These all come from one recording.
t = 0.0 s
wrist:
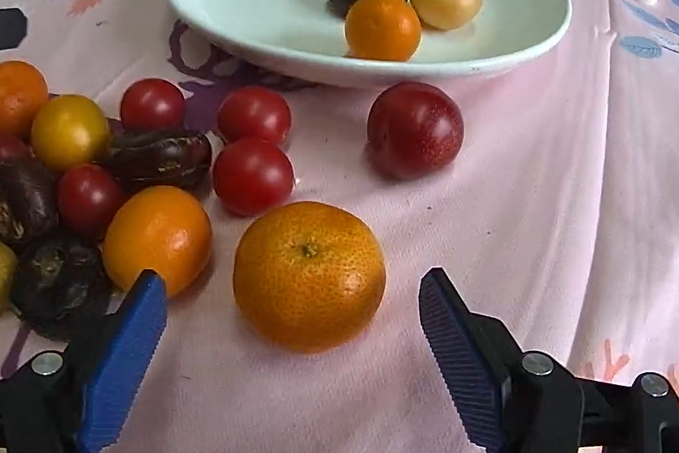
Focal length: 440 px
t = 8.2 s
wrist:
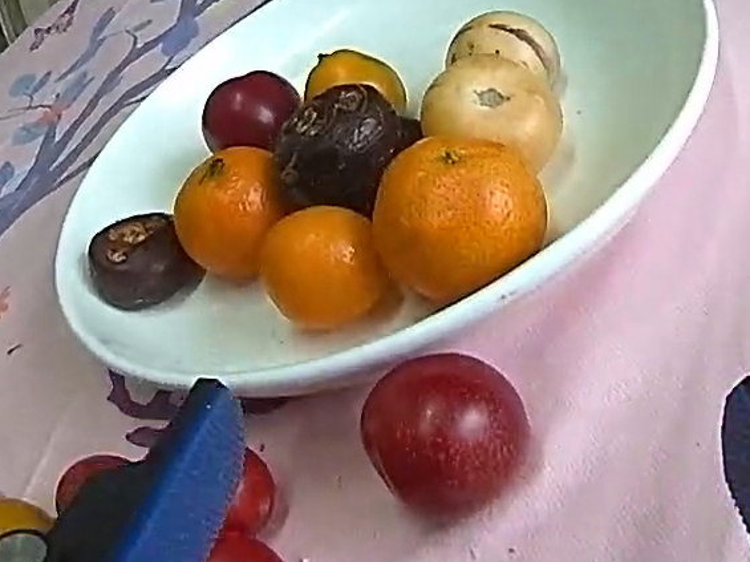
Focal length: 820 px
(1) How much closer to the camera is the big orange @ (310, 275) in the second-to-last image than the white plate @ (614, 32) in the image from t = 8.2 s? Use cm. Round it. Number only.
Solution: 18
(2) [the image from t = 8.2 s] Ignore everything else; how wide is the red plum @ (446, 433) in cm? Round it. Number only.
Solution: 4
